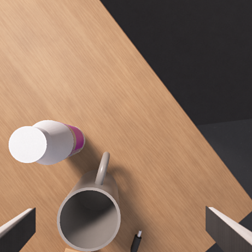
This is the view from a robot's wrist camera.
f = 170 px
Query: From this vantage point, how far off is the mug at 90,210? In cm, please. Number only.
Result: 26.5
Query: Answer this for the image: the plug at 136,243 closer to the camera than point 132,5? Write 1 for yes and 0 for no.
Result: 1
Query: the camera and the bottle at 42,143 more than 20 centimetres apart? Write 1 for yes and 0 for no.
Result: 0
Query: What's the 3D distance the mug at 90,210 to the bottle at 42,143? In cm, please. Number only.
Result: 17.8
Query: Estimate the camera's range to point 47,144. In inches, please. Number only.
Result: 5.4
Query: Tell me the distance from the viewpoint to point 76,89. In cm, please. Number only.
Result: 28.2
